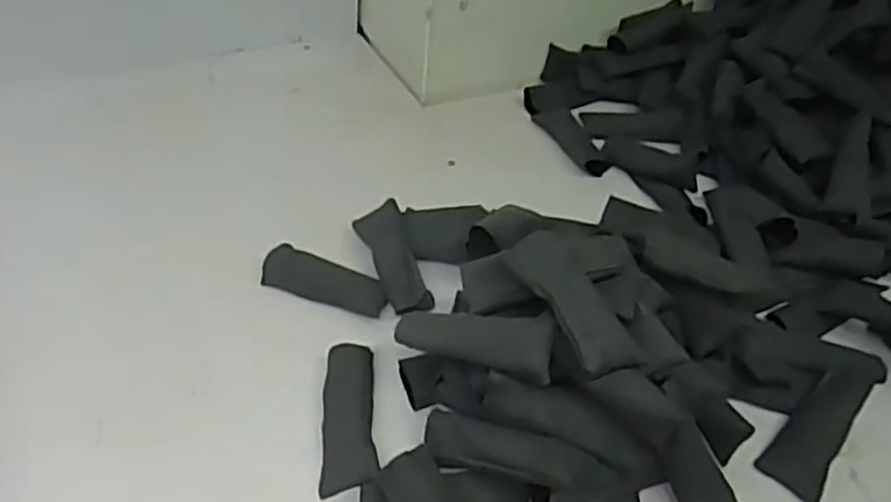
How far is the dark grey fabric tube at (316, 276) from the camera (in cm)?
56.9
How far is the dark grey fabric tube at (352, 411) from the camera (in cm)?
47.9
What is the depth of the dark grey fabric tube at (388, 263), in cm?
58.0
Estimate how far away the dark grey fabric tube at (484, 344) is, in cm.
46.4
